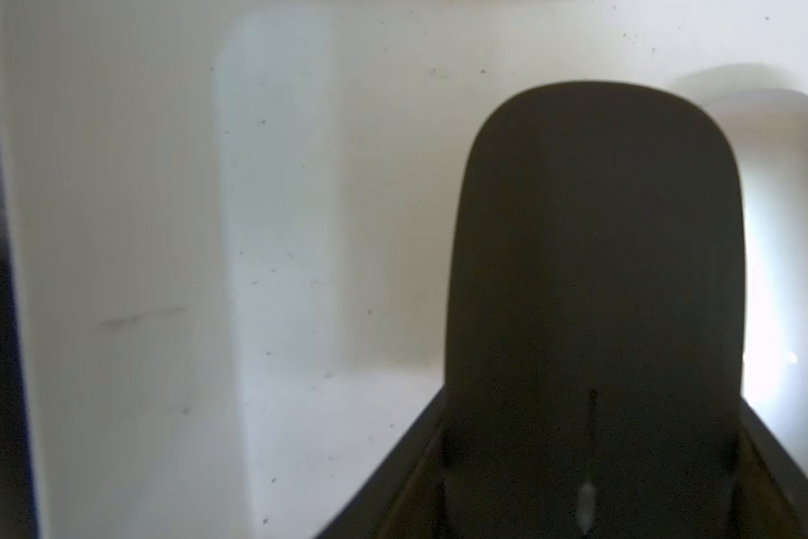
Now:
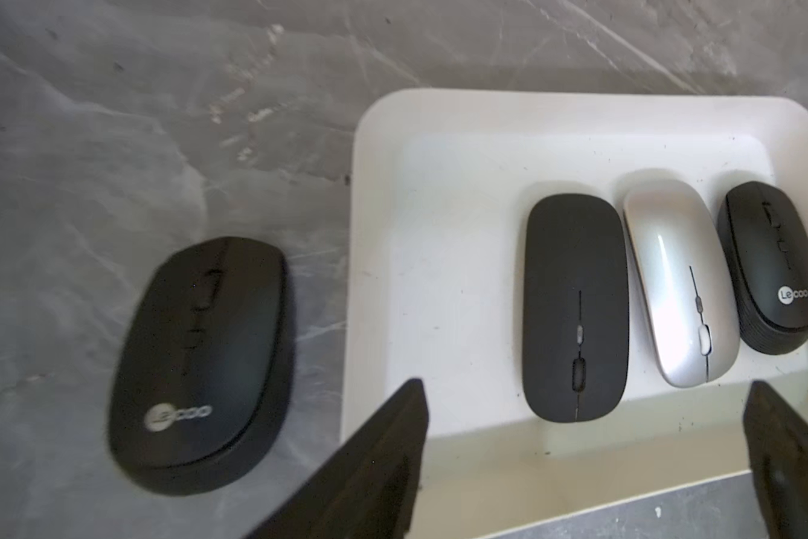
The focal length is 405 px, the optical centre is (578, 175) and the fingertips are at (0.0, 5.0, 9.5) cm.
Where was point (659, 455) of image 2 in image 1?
out of view
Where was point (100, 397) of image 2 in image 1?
out of view
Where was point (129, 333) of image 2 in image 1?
out of view
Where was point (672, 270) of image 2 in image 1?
[781, 283]
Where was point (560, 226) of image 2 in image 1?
[551, 165]
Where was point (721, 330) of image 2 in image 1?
out of view
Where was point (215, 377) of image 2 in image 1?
out of view
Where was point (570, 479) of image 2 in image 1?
out of view
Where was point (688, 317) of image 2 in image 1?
[804, 373]
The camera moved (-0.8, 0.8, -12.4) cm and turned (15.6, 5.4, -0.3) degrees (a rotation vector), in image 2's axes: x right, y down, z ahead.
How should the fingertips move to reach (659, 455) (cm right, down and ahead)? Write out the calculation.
Same point in image 1: out of view, so can't triangulate
Depth: about 21.8 cm
Right of the camera: about 4.4 cm
Down from the camera: about 14.2 cm
From the fingertips = (right, down, depth) - fingertips = (4.4, 14.2, 21.8) - (0.0, 5.0, 9.5) = (4.4, 9.2, 12.3) cm
Between the fingers? no
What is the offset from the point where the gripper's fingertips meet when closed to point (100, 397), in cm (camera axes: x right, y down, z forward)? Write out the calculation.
Same point in image 1: out of view, so can't triangulate
Depth: about 17.8 cm
Right of the camera: about -21.1 cm
Down from the camera: about 9.2 cm
From the fingertips = (right, down, depth) - fingertips = (-21.1, 9.2, 17.8) - (0.0, 5.0, 9.5) = (-21.1, 4.2, 8.3) cm
Between the fingers? no
